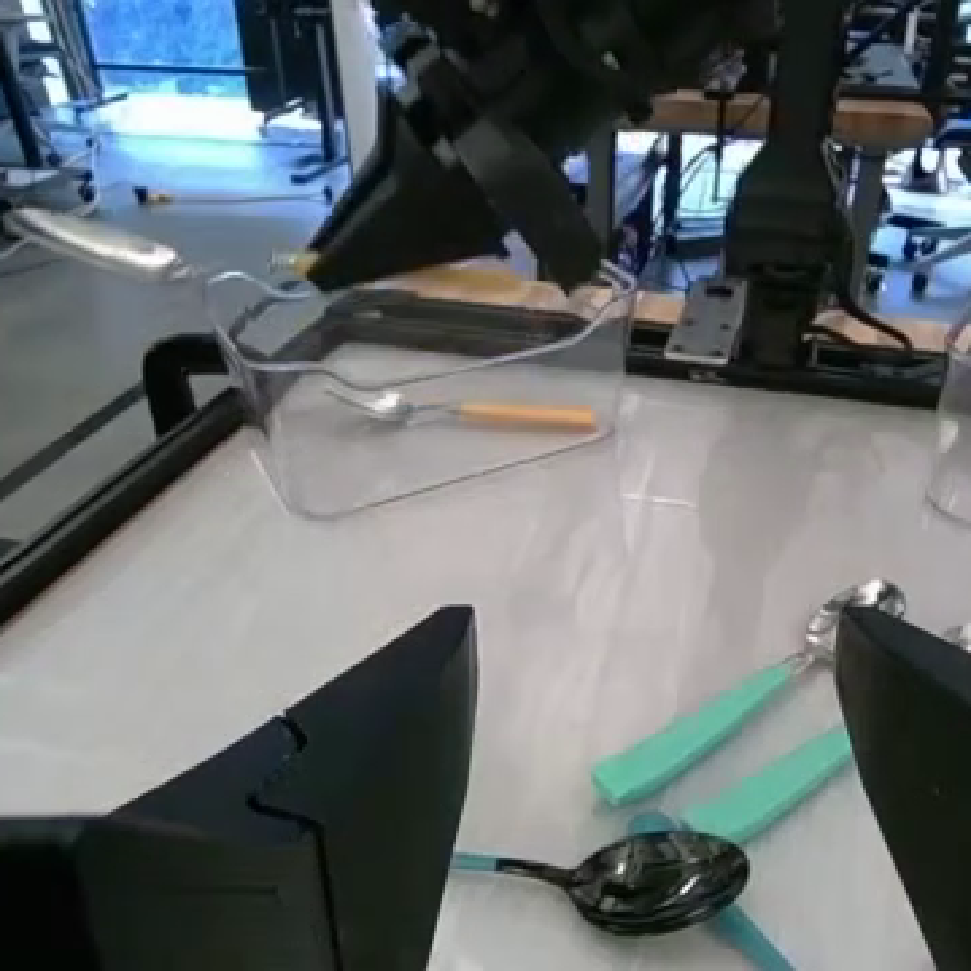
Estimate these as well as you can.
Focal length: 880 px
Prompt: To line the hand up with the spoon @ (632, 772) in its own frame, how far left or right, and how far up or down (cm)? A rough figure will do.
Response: The alignment correction needed for the spoon @ (632, 772) in the gripper's frame is 1 cm to the right and 17 cm down.

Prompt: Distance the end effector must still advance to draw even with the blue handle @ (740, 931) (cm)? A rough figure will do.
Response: 14 cm along the approach axis.

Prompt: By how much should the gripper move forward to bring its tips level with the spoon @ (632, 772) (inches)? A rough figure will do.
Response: Roughly 8 in ahead of the tips.

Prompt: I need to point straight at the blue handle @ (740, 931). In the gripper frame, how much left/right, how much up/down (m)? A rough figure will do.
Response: It's 0.05 m to the right and 0.19 m down in the gripper's frame.

